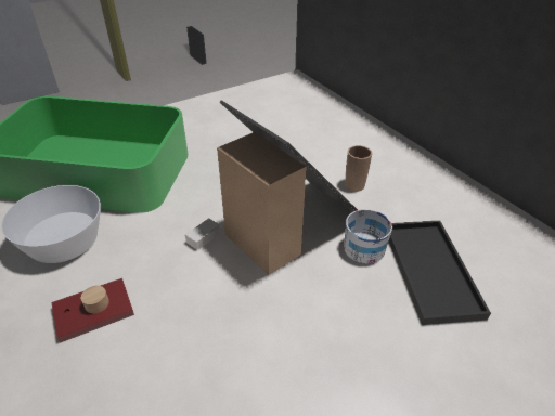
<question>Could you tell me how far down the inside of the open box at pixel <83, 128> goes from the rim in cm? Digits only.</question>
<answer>7.5</answer>
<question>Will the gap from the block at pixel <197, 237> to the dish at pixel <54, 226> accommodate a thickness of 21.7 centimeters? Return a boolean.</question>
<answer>false</answer>
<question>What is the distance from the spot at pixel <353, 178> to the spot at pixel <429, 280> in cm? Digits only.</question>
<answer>19.8</answer>
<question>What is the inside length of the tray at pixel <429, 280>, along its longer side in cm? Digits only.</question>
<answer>15.3</answer>
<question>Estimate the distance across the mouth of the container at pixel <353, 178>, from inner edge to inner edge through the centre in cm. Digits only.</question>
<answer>3.3</answer>
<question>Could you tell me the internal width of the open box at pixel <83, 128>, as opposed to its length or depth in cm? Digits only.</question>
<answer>17.1</answer>
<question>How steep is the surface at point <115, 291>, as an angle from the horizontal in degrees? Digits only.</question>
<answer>0</answer>
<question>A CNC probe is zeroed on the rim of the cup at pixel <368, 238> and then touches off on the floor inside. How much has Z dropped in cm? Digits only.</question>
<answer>3.9</answer>
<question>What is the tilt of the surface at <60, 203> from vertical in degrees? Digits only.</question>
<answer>18</answer>
